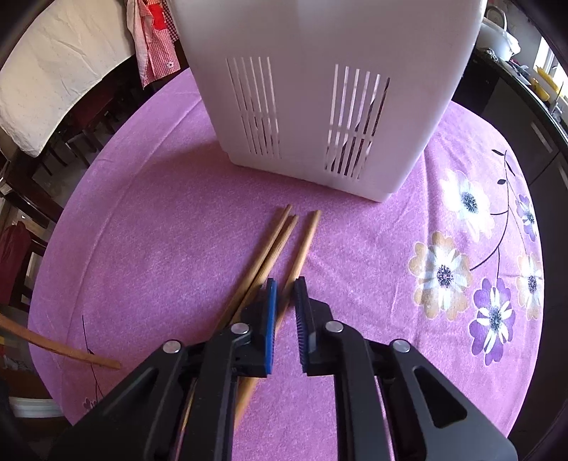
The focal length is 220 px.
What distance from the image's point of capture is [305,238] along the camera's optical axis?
5.55 inches

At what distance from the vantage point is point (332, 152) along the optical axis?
0.119 m

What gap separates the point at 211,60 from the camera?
82 millimetres

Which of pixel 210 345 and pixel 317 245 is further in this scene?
pixel 317 245

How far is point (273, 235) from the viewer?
14.3cm

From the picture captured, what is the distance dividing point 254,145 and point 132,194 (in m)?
0.130

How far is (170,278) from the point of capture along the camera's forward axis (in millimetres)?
136

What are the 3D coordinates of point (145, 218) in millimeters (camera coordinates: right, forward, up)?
(-115, 158, 13)

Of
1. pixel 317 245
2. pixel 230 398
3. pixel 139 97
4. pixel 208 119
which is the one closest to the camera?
pixel 230 398

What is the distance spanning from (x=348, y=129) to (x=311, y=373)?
4.41 inches

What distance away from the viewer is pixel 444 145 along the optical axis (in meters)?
0.174

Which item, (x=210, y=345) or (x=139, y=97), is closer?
(x=210, y=345)

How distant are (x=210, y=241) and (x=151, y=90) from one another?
2.163m

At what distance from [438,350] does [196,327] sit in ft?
0.528

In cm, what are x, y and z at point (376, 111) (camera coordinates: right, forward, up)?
(4.4, 8.2, 5.7)

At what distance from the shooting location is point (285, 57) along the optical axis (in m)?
0.073

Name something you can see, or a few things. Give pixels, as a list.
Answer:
- counter [544, 111]

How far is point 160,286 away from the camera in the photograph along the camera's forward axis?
0.440 ft
